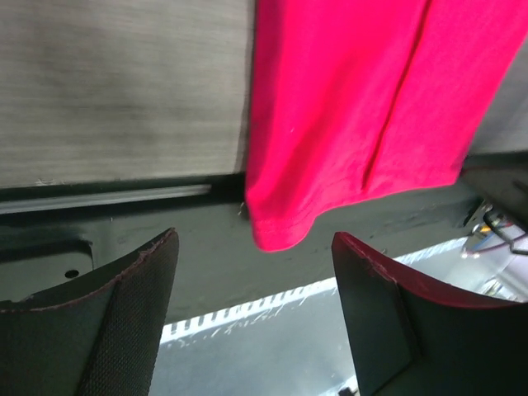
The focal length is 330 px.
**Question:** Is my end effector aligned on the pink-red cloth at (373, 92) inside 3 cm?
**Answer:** no

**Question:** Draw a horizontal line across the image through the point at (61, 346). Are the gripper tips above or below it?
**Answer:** above

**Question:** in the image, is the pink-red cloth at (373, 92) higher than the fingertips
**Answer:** yes

